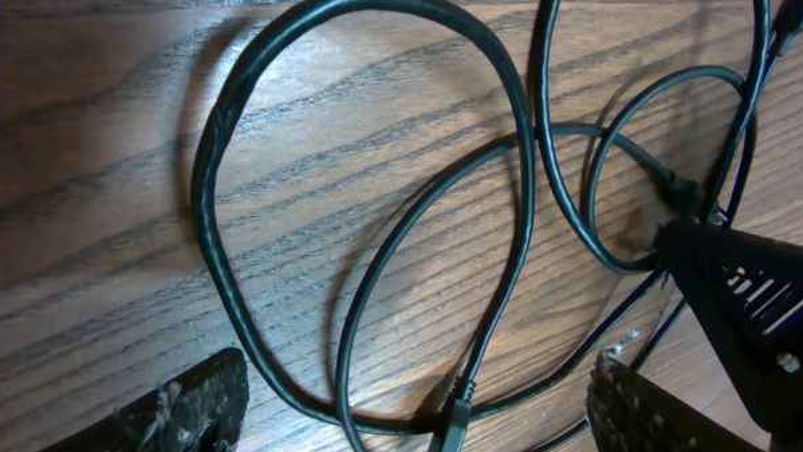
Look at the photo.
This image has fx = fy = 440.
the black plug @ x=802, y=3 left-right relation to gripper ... right
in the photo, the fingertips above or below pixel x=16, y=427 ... above
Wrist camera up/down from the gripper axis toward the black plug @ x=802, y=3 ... up
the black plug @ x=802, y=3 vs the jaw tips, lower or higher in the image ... higher
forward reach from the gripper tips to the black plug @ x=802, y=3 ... 14.5cm
